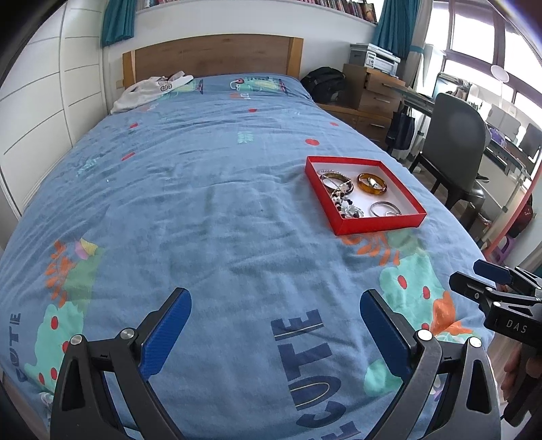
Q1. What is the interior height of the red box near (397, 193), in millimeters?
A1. 30

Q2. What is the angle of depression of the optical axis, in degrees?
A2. 45

